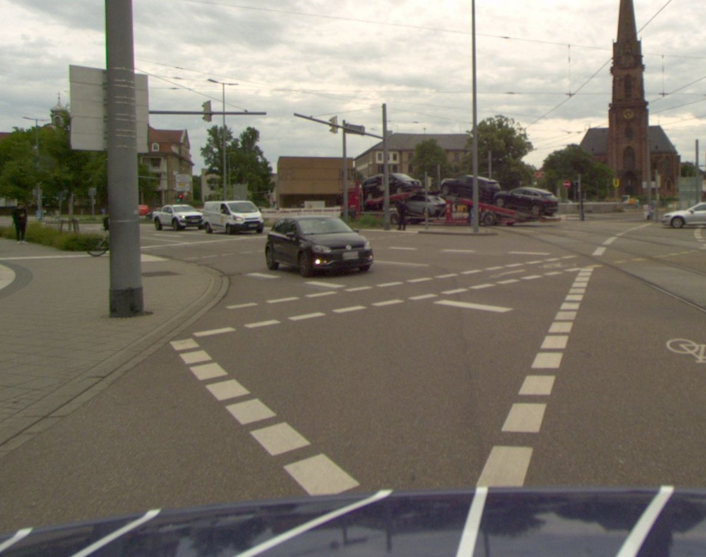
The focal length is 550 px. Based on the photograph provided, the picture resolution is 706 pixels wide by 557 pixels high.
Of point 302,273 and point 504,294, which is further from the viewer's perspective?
point 302,273

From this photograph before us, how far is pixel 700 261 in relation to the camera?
12252 millimetres

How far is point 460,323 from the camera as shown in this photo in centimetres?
772

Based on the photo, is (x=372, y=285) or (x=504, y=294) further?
(x=372, y=285)

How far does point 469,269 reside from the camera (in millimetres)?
13712

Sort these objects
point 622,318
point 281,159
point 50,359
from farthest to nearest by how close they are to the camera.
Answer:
point 281,159
point 50,359
point 622,318

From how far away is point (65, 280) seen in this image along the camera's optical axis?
1536 cm

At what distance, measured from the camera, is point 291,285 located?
13191mm

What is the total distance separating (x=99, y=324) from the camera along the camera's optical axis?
9641 mm

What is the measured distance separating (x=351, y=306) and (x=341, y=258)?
3.17m

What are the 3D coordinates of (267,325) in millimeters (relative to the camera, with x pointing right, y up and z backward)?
(-1144, -663, -8861)

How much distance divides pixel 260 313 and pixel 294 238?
4177 mm

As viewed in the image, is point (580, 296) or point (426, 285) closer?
point (580, 296)

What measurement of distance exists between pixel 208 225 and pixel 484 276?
86.9 ft

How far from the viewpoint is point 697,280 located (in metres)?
9.66

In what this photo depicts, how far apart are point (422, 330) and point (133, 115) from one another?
5720 mm

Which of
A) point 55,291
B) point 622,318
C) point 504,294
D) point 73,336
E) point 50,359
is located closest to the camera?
point 622,318

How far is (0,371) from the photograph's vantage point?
7181 millimetres

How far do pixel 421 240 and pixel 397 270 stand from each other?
34.2 ft

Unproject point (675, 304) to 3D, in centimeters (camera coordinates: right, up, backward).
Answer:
(494, -45, -760)

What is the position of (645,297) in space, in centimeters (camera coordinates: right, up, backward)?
(479, -36, -822)

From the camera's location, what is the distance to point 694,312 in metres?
7.00

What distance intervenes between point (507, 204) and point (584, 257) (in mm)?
20045
